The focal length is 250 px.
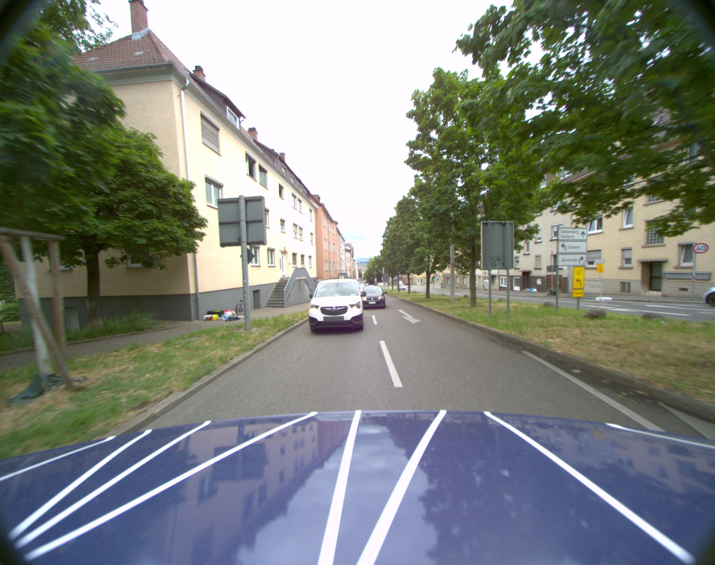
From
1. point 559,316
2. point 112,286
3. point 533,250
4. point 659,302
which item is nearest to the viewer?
point 559,316

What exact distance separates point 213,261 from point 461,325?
11.1 metres

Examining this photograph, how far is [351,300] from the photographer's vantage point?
27.7 ft

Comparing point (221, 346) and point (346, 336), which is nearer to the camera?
point (221, 346)

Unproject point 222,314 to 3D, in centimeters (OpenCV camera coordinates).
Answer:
(-612, 130, 1125)

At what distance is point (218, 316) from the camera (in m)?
11.8

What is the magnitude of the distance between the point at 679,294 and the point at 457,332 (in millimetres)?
19132

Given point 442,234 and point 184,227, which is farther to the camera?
point 442,234

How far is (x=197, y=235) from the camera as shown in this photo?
938cm

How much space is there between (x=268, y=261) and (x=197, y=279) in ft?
25.2

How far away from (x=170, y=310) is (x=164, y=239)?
4.68 m

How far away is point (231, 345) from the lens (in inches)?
263

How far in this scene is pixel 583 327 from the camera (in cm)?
753

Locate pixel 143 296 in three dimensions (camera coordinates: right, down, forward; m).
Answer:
(-8.90, 0.45, 10.34)

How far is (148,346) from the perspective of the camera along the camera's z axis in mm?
7155

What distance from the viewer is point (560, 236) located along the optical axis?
31.7 feet

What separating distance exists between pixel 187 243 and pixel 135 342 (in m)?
3.36

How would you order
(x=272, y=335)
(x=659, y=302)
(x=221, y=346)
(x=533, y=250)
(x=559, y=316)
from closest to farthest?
(x=221, y=346) < (x=272, y=335) < (x=559, y=316) < (x=659, y=302) < (x=533, y=250)

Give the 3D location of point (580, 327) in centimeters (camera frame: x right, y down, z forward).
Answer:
(665, 126, 755)

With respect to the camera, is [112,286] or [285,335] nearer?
[285,335]

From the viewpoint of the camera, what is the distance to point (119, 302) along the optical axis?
10.5 meters

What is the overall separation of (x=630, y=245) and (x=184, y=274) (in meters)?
28.6

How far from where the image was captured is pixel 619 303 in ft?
48.3
